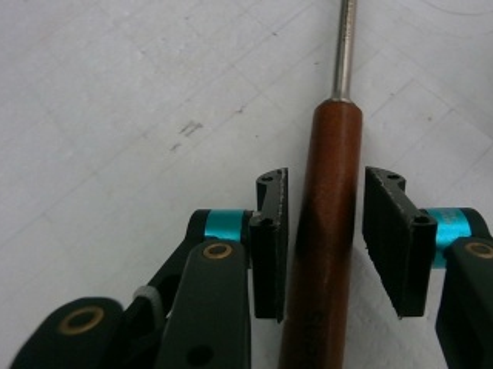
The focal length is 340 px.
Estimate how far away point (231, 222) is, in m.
0.077
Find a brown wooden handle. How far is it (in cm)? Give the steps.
Location: (318, 294)
Endpoints: (298, 233), (351, 240)
Apparent size = √((351 - 298)² + (240 - 233)²) = 53 px
Real size ≈ 1.4 cm
Distance from the camera = focal length × real size / apparent size = 340 × 1.4 / 53 = 9.0 cm
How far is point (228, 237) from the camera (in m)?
0.076
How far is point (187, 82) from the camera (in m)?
0.143
